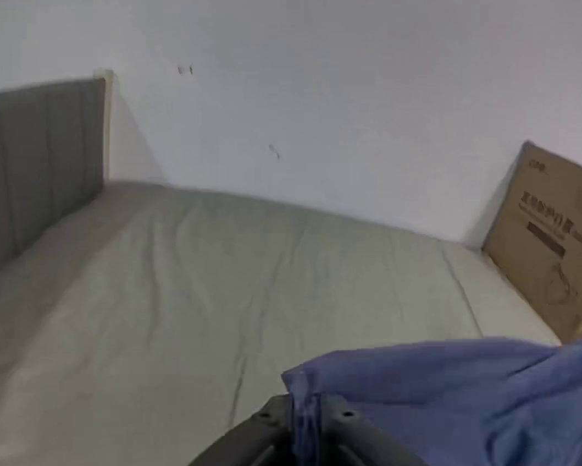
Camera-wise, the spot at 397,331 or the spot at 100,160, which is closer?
The spot at 397,331.
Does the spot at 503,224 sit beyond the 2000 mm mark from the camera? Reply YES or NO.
NO.
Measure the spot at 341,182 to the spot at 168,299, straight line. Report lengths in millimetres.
About 688 mm.
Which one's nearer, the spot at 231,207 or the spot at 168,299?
The spot at 168,299.
